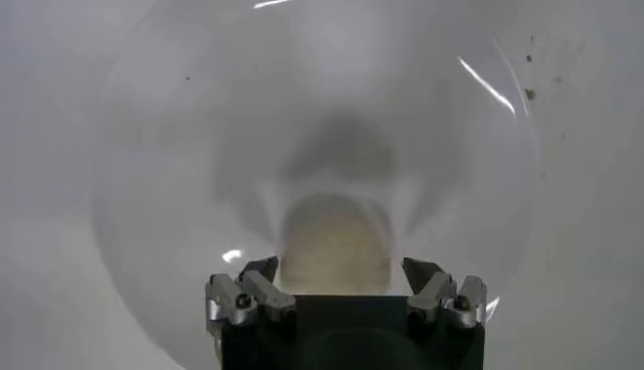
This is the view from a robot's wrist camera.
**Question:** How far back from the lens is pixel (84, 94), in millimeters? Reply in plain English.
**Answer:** The depth of pixel (84, 94) is 233 millimeters.

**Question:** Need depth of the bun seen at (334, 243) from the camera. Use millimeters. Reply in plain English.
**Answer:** The bun seen at (334, 243) lies at roughly 243 millimeters from the camera.

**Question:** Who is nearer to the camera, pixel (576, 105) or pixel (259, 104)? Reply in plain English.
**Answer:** Between pixel (576, 105) and pixel (259, 104), the one closer to the camera is pixel (259, 104).

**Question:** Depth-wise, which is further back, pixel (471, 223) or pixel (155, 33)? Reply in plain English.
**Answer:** Out of pixel (471, 223) and pixel (155, 33), the one further from the camera is pixel (471, 223).

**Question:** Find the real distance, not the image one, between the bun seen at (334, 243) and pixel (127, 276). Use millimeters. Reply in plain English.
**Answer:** As the crow flies, the bun seen at (334, 243) to pixel (127, 276) is 143 millimeters.

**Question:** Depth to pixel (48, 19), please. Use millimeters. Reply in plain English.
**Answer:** The scene depth at pixel (48, 19) is 230 millimeters.

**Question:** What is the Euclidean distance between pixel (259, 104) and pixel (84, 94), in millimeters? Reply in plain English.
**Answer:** A straight line from pixel (259, 104) to pixel (84, 94) would be 124 millimeters long.

